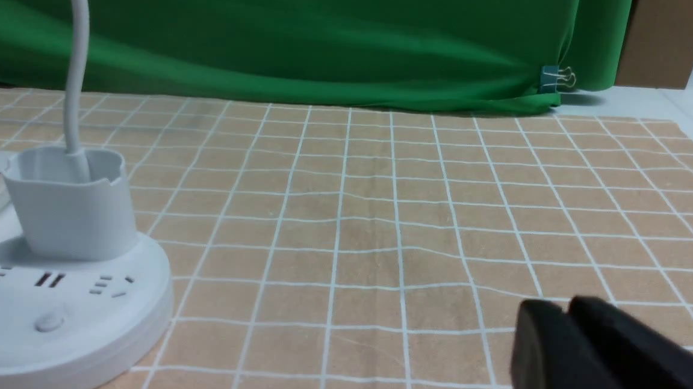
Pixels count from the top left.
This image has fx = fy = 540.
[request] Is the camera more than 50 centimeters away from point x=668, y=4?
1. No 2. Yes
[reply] 2. Yes
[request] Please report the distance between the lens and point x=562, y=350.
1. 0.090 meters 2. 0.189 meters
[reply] 1. 0.090 meters
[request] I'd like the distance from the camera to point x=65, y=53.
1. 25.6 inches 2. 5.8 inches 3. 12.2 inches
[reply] 1. 25.6 inches
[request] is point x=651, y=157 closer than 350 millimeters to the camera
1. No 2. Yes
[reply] 1. No
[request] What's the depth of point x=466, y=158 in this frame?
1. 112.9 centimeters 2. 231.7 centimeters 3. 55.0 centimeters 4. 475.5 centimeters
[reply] 3. 55.0 centimeters
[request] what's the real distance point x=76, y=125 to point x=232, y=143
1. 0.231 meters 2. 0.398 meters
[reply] 1. 0.231 meters
